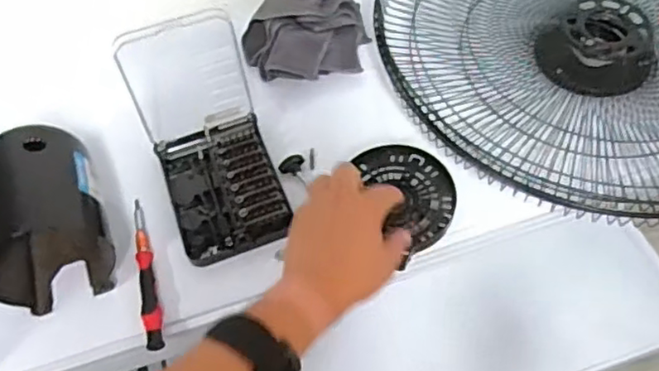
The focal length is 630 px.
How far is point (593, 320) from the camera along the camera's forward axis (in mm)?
1307

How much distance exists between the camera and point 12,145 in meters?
0.576

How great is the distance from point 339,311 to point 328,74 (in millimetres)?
367

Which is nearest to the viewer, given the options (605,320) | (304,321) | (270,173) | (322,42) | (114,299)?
(304,321)

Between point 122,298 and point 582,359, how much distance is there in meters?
1.062

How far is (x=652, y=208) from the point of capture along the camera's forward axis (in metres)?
0.555

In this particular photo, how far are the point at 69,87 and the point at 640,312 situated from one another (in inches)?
45.64

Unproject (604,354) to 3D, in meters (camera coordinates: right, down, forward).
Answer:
(0.570, 0.349, 1.315)

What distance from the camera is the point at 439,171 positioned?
615 mm

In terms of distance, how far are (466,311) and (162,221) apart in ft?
2.863

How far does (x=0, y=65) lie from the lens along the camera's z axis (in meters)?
0.752

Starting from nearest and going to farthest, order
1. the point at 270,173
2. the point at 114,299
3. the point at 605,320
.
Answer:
the point at 114,299 → the point at 270,173 → the point at 605,320

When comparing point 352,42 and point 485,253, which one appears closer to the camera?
point 352,42

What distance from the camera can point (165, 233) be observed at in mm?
630

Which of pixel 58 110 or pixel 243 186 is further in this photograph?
pixel 58 110

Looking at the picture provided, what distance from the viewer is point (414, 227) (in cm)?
59.0

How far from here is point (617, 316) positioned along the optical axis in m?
1.302

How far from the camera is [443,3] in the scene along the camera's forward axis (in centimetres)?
79.0

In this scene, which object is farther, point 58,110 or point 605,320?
point 605,320

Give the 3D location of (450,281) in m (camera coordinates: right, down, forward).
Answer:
(0.257, 0.204, 1.339)

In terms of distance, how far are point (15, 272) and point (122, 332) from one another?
125mm

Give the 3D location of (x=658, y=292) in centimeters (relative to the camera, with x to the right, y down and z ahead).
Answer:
(67.5, 22.0, 130.1)

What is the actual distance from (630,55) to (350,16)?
312 mm
